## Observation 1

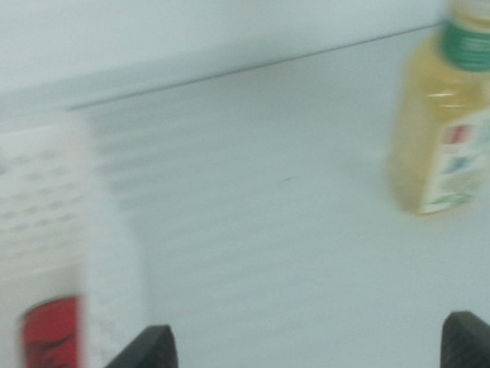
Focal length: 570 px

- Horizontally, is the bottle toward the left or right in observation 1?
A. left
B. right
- B
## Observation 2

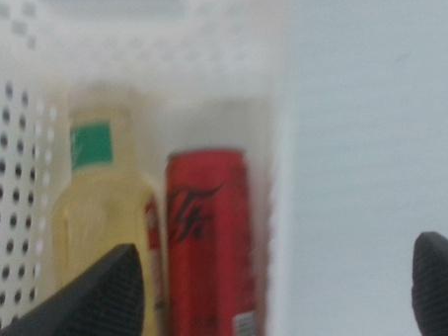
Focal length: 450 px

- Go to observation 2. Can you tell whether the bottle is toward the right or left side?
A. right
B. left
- B
